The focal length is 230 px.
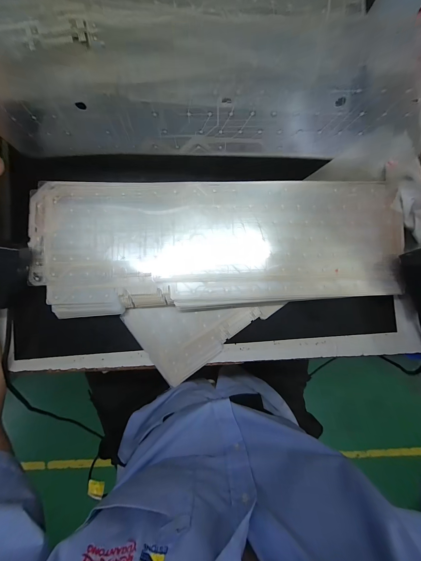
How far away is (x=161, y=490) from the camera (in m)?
0.231

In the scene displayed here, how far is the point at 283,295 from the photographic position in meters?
0.261

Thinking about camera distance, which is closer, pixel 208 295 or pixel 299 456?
pixel 208 295

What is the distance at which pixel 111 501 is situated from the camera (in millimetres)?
210

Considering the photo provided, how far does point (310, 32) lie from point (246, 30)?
72 mm

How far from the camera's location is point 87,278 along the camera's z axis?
0.259 m

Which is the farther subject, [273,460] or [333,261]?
[273,460]

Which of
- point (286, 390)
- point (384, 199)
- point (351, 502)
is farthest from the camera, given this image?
point (286, 390)

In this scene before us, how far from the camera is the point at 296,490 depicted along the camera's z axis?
0.809 feet

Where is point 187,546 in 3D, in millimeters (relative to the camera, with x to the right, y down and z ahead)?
(-18, 208, 177)

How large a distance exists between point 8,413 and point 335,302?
24.64 inches

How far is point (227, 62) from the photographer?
0.245 m

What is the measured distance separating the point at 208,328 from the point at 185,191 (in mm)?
166

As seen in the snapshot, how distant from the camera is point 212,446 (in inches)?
13.15

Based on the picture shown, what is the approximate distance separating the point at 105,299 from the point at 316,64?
0.362 meters

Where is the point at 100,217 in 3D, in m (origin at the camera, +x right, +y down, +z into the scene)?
(-0.129, -0.074, 0.265)

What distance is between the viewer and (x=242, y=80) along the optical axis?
256mm

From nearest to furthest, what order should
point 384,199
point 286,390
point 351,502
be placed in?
point 351,502, point 384,199, point 286,390

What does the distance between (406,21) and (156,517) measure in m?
0.624

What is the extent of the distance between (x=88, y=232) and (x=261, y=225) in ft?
0.667

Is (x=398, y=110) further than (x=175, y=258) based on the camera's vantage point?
Yes

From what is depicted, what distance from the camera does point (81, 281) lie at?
0.258 meters

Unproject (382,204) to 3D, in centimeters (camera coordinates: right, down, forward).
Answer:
(20.8, -9.2, 27.4)
